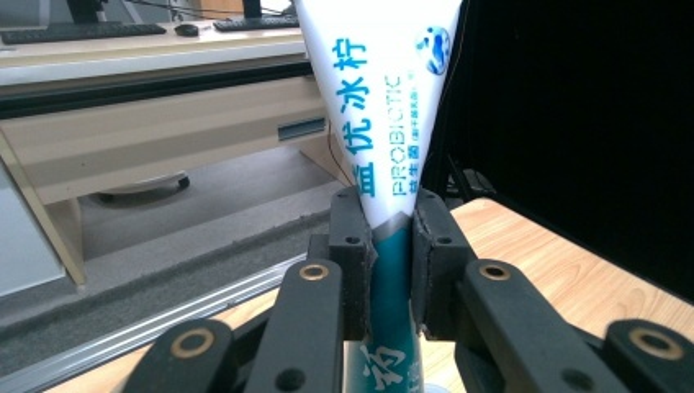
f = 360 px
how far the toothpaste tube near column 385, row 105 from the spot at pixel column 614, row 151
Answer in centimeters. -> 112.4
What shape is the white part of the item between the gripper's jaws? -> It is wide at the top and tapers to a narrow section, like a funnel.
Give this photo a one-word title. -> Grasp
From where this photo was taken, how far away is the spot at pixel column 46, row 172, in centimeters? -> 101.0
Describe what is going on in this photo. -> A black gripper is holding a white and teal tube with Chinese writing and the word "PROBIOTIC" on it, above a light wooden surface. Behind it is an office area with a beige desk, keyboards and a mouse. The right side of the background is mostly black.
